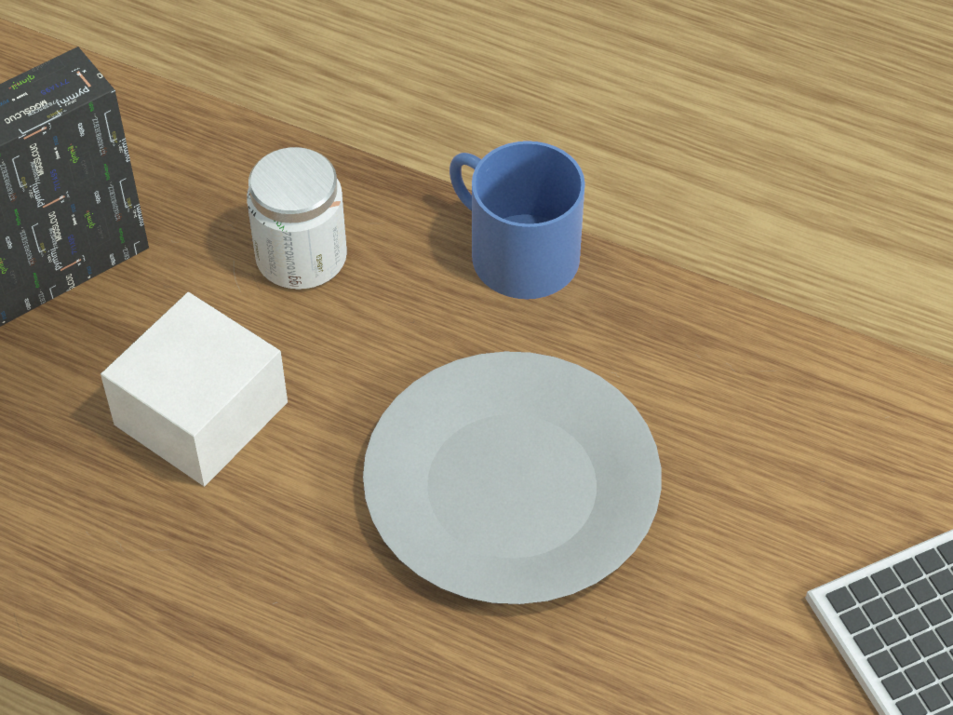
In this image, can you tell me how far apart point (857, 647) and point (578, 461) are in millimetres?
255

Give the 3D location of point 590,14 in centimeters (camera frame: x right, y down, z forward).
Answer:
(17.2, -51.8, 295.3)

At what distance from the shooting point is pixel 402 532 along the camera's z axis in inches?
57.18

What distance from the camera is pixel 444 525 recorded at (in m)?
1.469

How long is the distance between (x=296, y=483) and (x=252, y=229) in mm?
218

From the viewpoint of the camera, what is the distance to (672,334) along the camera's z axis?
1.579 metres

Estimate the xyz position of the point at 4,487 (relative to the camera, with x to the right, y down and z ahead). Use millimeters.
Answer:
(-361, 99, 1494)

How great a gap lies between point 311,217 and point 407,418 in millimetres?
176

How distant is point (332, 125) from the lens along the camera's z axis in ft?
9.253

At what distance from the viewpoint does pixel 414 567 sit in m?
1.428

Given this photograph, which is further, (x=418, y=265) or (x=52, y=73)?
(x=418, y=265)

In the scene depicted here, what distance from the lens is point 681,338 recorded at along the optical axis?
1577 mm

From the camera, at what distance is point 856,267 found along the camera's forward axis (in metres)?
2.667

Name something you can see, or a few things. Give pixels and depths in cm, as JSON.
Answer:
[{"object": "mug", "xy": [529, 198], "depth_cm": 163.1}, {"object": "box", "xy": [195, 387], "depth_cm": 146.3}]

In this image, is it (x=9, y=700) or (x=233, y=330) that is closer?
(x=233, y=330)

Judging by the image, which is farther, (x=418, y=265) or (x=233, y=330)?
(x=418, y=265)

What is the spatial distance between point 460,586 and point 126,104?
578mm

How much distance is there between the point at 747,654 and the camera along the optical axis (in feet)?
4.629
